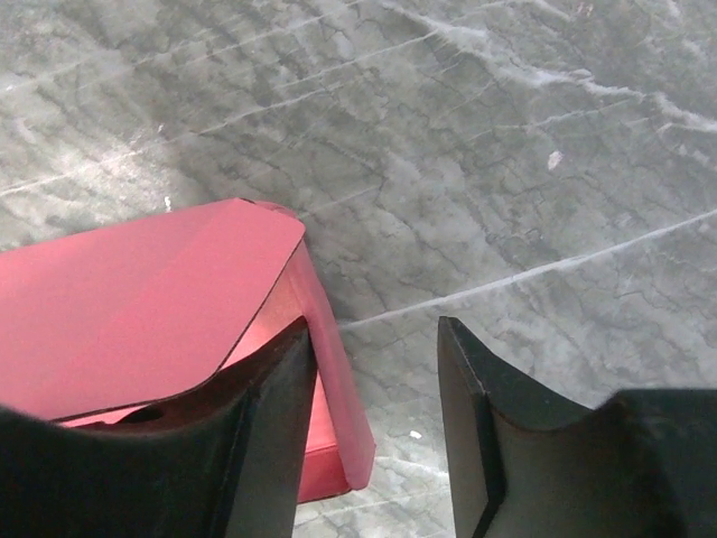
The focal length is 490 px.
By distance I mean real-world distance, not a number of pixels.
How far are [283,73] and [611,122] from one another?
3.94 inches

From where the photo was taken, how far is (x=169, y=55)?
0.148 meters

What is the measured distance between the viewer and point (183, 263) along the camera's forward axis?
0.131 metres

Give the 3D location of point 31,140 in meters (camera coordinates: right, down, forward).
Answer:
(-0.102, -0.040, 0.159)

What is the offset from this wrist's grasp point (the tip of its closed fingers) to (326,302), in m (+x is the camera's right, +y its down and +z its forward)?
(-0.017, -0.007, 0.015)

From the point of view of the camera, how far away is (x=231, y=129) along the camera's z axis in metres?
0.153

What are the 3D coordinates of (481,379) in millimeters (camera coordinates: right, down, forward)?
(23, 21, 90)

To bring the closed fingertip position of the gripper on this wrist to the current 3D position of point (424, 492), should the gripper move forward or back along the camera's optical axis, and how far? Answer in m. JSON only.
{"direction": "forward", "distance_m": 0.037}

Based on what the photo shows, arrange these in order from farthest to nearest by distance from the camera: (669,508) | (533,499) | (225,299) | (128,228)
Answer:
1. (128,228)
2. (225,299)
3. (533,499)
4. (669,508)

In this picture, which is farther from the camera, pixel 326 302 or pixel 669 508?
pixel 326 302

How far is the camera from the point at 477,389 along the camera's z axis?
0.084 metres

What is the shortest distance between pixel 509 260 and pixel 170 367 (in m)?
0.107

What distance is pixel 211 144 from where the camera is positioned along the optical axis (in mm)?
154

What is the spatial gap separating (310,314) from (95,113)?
0.296 ft

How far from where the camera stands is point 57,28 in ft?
0.486

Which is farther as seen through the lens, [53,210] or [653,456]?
[53,210]

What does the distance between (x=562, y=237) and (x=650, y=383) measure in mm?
65

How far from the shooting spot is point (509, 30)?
0.137m

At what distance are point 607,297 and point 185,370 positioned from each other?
133mm

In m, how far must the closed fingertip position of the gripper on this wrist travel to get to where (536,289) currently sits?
0.055

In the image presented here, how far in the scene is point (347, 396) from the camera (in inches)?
6.43

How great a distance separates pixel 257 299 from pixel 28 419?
0.245 feet

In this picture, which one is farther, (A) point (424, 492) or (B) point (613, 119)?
(A) point (424, 492)

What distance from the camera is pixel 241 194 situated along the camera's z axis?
0.158 metres

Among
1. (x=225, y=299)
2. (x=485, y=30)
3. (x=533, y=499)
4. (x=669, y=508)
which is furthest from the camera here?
(x=485, y=30)

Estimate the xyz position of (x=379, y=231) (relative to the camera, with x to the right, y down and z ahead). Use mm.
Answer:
(7, -12, 158)

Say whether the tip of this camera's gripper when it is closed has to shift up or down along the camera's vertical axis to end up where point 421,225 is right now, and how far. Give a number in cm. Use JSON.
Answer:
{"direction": "up", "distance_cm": 3.2}
